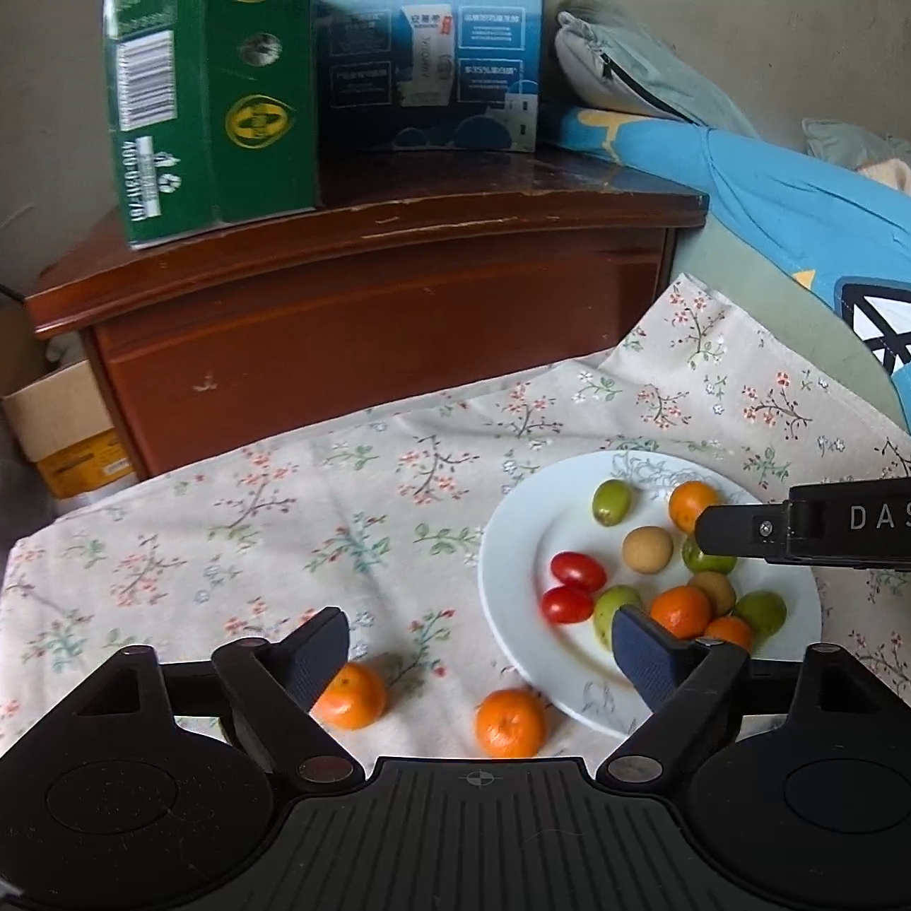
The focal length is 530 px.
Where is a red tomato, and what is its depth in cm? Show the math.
Pixel: (572, 569)
Opposite edges: (550, 562), (606, 579)
Span in the image = sqrt((606 - 550)^2 + (579 - 562)^2) = 59 px
Physical span: about 3.1 cm
Distance = focal length * physical span / span in the image = 530 * 3.1 / 59 = 27.8 cm
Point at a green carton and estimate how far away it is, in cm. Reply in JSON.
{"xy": [211, 94], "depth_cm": 18.6}
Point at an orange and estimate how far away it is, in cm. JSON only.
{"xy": [509, 725], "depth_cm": 20.7}
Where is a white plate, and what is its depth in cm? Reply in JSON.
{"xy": [545, 518], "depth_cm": 31.5}
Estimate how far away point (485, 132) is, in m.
0.453
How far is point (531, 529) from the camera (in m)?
0.307
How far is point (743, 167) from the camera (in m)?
0.319
